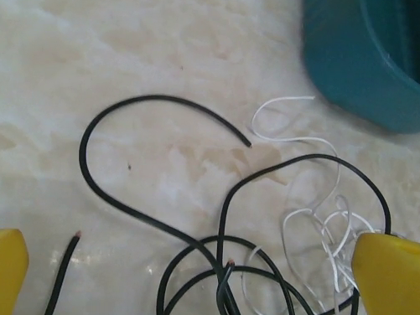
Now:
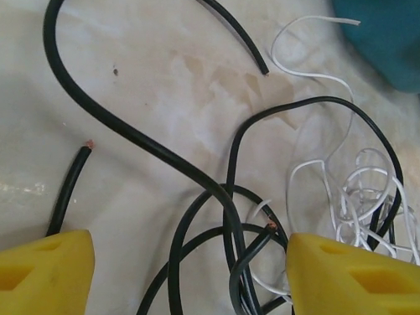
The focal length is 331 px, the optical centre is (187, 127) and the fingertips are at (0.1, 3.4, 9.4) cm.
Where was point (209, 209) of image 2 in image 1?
[200, 256]
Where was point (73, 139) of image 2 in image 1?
[104, 216]
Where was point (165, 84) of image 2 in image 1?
[165, 169]
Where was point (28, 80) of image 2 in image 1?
[75, 182]
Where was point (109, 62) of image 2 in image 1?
[124, 162]
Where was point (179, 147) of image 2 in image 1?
[181, 212]
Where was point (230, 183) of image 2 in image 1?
[220, 234]
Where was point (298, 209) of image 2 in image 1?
[297, 250]
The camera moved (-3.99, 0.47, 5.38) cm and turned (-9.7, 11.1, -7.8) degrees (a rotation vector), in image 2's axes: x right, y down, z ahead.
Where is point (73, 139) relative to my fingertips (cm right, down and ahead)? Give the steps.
Match in image 1: (104, 216)
Lens distortion: small
With the camera's turn undone = (104, 216) rotated by (9.7, -11.1, 7.8) degrees = (27, 145)
Parallax in x = 27 - 73 = -46 px
Pixels from centre = 27 - 187 = -160 px
Depth = (focal length × move right - pixels from centre × move ahead) / parallax = (331 × (-3.99) - (-160) × 5.38) / (-46) = (-1320.69 - (-860.8)) / (-46) = -459.89 / (-46) = 10.0 cm
Right of the camera = (x - centre x) × depth / focal length = (73 - 187) × 10.0 / 331 = -3.4 cm
Down from the camera = (y - centre y) × depth / focal length = (139 - 127) × 10.0 / 331 = 0.4 cm
Offset = (right, down, depth) - fingertips = (-3.4, 0.4, 10.0) - (0.1, 3.4, 9.4) = (-3.5, -3.0, 0.6) cm
Would closing now pinch that exact spot? no
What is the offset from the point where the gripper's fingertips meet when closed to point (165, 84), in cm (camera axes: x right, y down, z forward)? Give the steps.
Match in image 1: (165, 169)
Lens distortion: small
With the camera's turn undone = (165, 169) rotated by (9.7, -11.1, 7.8) degrees = (97, 105)
Parallax in x = 97 - 165 = -68 px
Pixels from centre = 97 - 187 = -90 px
Depth = (focal length × move right - pixels from centre × move ahead) / parallax = (331 × (-3.99) - (-90) × 5.38) / (-68) = (-1320.69 - (-484.2)) / (-68) = -836.49 / (-68) = 12.3 cm
Right of the camera = (x - centre x) × depth / focal length = (165 - 187) × 12.3 / 331 = -0.8 cm
Down from the camera = (y - centre y) × depth / focal length = (84 - 127) × 12.3 / 331 = -1.6 cm
Offset = (right, down, depth) - fingertips = (-0.8, -1.6, 12.3) - (0.1, 3.4, 9.4) = (-0.9, -5.0, 2.9) cm
Would closing now pinch that exact spot? no
